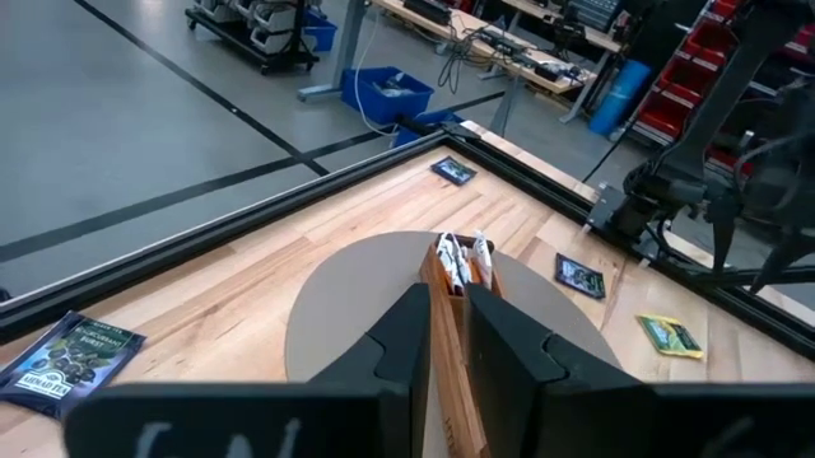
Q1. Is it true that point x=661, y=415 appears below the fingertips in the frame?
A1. Yes.

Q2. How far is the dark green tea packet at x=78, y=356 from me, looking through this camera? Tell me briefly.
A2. Maybe 12.2 inches.

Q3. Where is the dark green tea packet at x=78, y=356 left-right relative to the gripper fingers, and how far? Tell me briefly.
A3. About 10.4 inches to the left.

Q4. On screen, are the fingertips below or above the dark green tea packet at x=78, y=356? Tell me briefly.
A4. The fingertips appear above the dark green tea packet at x=78, y=356 in the image.

